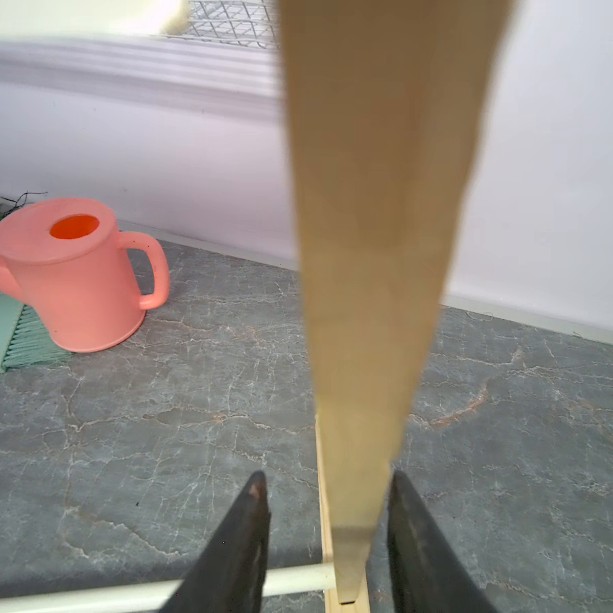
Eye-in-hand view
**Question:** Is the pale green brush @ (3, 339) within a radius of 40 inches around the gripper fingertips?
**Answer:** yep

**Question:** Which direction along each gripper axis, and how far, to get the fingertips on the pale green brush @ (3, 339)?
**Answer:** left by 13.6 inches, down by 4.4 inches, forward by 9.6 inches

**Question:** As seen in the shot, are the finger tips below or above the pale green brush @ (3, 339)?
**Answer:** below

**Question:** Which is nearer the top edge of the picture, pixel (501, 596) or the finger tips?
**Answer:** the finger tips

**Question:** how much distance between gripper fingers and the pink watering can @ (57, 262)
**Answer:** 11.9 inches

